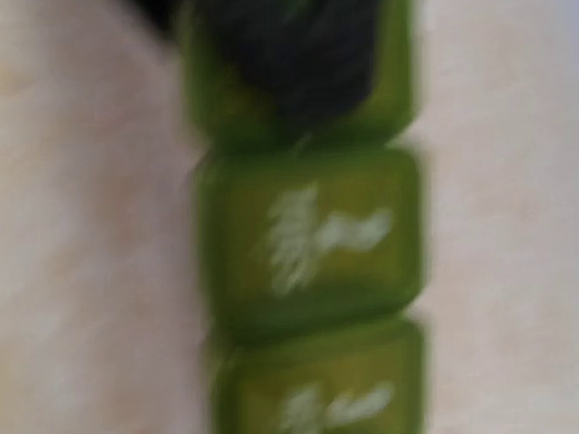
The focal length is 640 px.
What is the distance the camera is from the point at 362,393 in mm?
106

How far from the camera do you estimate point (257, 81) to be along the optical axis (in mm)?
86

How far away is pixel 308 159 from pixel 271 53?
1.8cm

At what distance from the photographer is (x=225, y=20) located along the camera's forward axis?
0.262 feet

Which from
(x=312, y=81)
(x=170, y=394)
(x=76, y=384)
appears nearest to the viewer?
(x=312, y=81)

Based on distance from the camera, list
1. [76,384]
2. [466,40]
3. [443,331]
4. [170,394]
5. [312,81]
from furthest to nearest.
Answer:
1. [466,40]
2. [443,331]
3. [170,394]
4. [76,384]
5. [312,81]

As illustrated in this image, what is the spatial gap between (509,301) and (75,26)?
30.9cm

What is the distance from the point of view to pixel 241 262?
9.4 centimetres

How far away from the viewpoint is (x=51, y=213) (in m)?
0.231

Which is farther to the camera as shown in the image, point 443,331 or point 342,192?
point 443,331

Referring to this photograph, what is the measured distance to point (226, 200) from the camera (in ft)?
0.305

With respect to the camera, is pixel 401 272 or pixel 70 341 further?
pixel 70 341

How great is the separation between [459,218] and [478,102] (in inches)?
4.30

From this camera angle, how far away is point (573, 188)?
51.9 centimetres

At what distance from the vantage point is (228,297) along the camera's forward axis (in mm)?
94

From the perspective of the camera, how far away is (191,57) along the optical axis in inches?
3.35

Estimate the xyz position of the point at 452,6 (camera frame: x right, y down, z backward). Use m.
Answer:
(0.129, -0.165, -0.482)

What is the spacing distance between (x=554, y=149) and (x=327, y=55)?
483mm

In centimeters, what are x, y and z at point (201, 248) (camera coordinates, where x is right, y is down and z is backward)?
(-1.3, 0.5, -9.4)

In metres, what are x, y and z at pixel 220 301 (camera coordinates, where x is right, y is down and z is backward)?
(-0.010, 0.012, -0.093)

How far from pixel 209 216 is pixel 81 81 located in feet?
0.621

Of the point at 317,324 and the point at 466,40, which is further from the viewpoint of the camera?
the point at 466,40

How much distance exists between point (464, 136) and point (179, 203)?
9.36 inches
